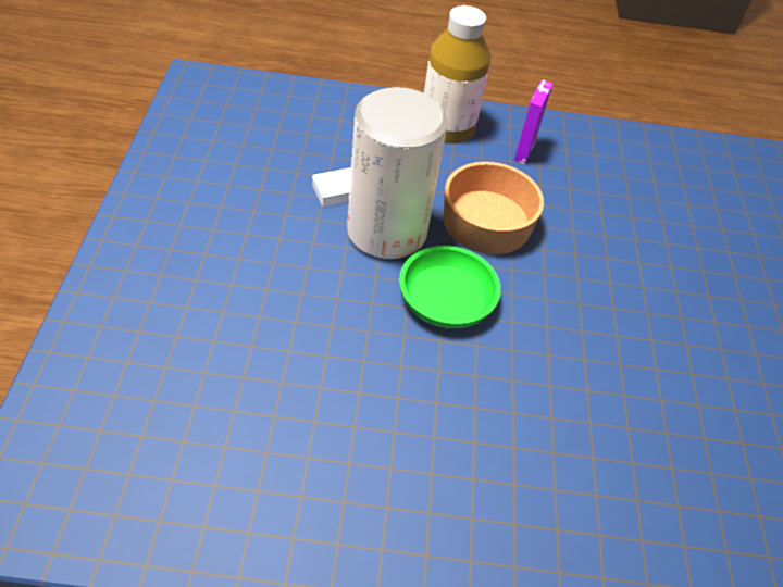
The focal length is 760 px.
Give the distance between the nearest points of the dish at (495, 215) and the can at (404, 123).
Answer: 1.5 cm
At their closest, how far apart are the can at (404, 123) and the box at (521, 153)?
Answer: 12.4 cm
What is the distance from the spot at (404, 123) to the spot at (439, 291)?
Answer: 13.5 cm
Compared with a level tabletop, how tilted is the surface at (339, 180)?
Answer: 0°
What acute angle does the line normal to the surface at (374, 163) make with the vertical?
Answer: 90°
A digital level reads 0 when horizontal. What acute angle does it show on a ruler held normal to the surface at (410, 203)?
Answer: 0°
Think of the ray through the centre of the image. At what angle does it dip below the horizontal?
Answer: 50°
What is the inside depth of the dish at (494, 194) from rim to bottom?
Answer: 2.9 cm
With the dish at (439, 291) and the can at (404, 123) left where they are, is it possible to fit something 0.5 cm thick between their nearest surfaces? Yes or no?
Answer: Yes
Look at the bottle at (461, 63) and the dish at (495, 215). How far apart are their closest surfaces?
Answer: 6.2 cm
